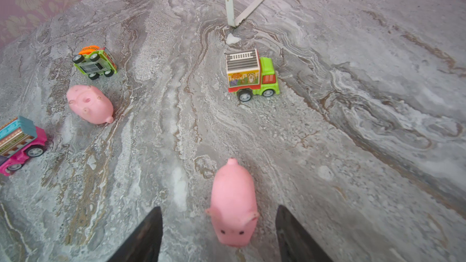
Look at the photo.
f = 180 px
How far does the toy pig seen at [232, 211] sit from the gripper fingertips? The toy pig seen at [232, 211] is 13mm away.
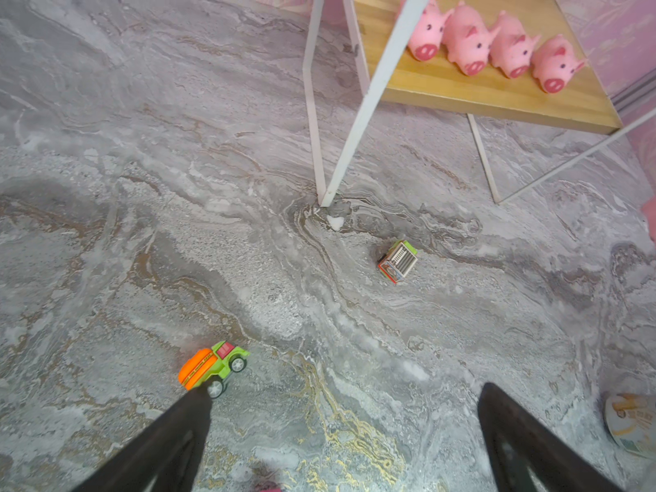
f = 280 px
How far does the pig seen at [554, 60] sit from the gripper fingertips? The pig seen at [554, 60] is 309mm away.
